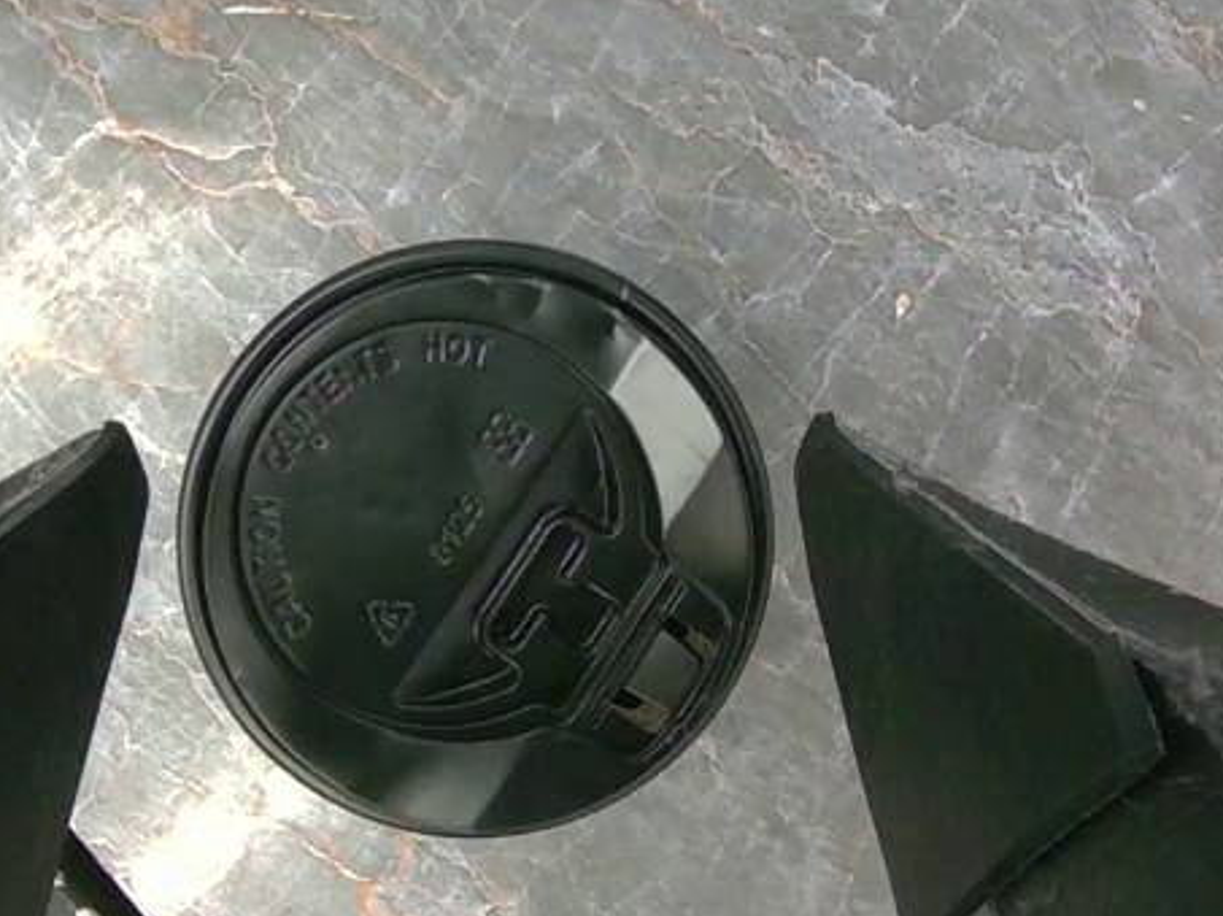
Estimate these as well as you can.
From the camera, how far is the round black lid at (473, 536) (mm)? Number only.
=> 147
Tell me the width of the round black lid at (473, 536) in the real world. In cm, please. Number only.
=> 7.6
